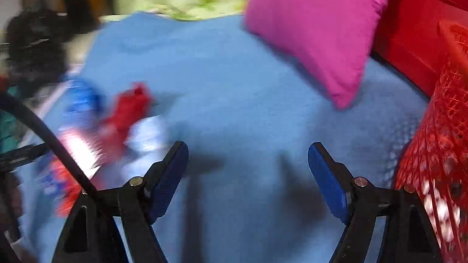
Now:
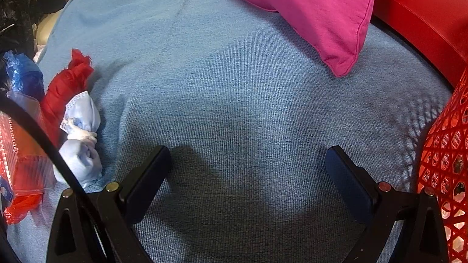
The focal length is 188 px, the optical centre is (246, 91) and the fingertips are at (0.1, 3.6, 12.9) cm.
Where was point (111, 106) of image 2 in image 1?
[174, 128]
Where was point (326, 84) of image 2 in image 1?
[330, 114]
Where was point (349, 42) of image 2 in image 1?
[348, 84]
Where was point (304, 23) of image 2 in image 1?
[315, 68]
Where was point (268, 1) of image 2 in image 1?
[289, 48]
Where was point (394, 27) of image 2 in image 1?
[392, 62]
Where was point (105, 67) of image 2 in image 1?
[157, 96]
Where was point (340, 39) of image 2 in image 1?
[341, 81]
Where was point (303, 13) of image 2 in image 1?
[314, 61]
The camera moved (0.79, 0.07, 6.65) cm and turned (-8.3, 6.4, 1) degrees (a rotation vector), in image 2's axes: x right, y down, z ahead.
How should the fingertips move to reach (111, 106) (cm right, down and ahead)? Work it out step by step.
In image 1: (174, 128)
Lens distortion: too large to triangulate
Depth ≈ 13.9 cm
Right of the camera ≈ -12.3 cm
Down from the camera ≈ 1.3 cm
From the fingertips = (right, down, depth) - fingertips = (-12.3, 1.3, 13.9) - (0.1, 3.6, 12.9) = (-12.4, -2.3, 1.0) cm
Between the fingers? no
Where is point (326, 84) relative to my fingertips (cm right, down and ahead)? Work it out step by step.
In image 1: (330, 114)
Lens distortion: too large to triangulate
Depth ≈ 15.0 cm
Right of the camera ≈ 6.8 cm
Down from the camera ≈ -0.7 cm
From the fingertips = (right, down, depth) - fingertips = (6.8, -0.7, 15.0) - (0.1, 3.6, 12.9) = (6.7, -4.3, 2.1) cm
Between the fingers? no
